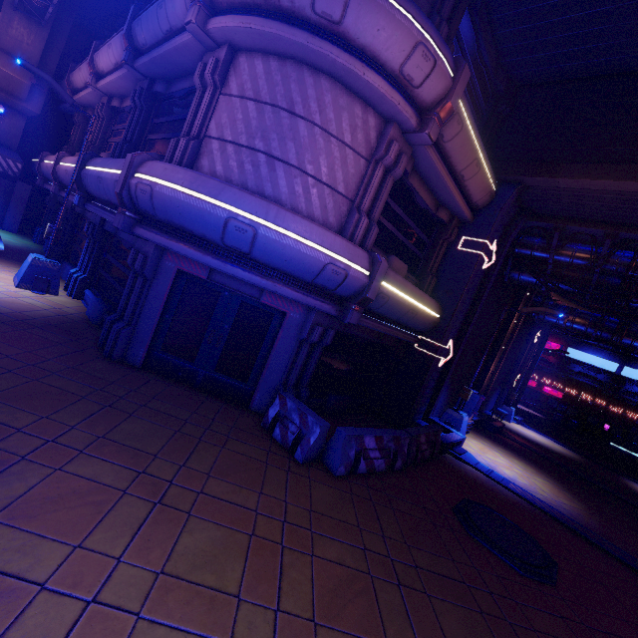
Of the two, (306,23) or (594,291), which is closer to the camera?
(306,23)

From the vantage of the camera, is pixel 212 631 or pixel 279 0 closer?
pixel 212 631

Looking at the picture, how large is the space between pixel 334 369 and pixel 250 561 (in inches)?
251

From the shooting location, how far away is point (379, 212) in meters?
8.17

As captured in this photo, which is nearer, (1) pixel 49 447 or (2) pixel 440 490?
(1) pixel 49 447

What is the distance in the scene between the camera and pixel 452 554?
18.5ft

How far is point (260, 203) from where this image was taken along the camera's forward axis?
6.19m

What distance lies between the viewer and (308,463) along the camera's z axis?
6.70 m

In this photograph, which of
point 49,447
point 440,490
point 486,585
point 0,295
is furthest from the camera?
point 0,295

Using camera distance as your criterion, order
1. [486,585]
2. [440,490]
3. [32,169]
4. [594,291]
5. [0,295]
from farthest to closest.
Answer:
1. [32,169]
2. [594,291]
3. [0,295]
4. [440,490]
5. [486,585]

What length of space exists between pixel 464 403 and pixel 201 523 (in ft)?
42.2

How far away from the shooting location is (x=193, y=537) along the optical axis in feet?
12.9

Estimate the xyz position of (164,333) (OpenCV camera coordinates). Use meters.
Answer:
(-3.79, 0.36, 7.86)

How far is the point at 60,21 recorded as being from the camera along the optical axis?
15.7 metres

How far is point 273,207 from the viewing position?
6.24 m

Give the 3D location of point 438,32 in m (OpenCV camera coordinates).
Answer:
(2.45, -5.90, 6.57)

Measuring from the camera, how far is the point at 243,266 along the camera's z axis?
6.61 meters

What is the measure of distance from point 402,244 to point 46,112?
23.8m

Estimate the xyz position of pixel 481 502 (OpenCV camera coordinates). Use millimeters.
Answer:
(4187, 4725, 8195)

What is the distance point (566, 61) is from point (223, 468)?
14411mm

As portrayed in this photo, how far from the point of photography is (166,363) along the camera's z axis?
26.0ft

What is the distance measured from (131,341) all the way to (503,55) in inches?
555

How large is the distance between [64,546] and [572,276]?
1668cm
